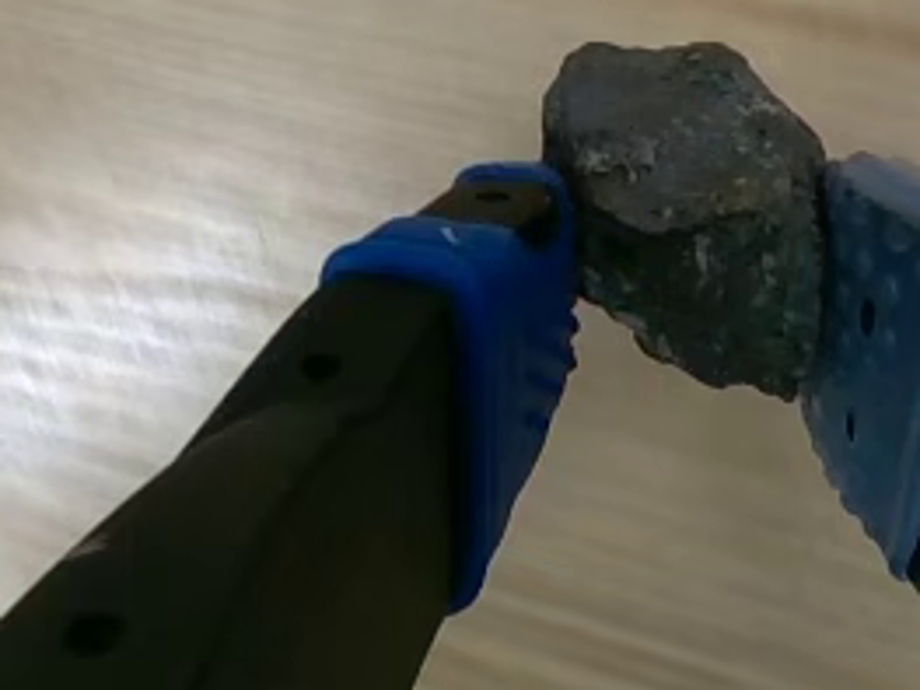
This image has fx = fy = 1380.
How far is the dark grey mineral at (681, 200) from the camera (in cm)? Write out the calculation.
Actual size ≈ 3.0 cm
Edge pixels: (678, 366), (685, 48)
Size in the image = √((685 − 678)² + (366 − 48)²) = 318 px
Depth = focal length × actual size / size in the image = 1380 × 3.0 / 318 = 13.0 cm
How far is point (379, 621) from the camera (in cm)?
10.3
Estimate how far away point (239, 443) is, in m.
0.091
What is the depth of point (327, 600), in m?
0.091
